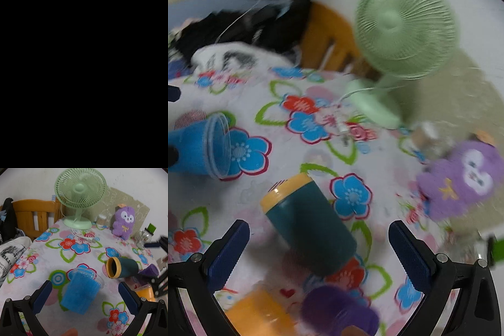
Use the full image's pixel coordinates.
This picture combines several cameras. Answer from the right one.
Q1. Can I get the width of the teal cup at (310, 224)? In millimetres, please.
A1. roughly 61 millimetres

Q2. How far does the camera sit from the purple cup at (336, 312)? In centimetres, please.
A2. roughly 11.2 centimetres

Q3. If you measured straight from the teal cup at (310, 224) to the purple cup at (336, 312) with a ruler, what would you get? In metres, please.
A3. roughly 0.090 metres

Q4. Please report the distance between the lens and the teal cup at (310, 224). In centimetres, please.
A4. roughly 15.6 centimetres

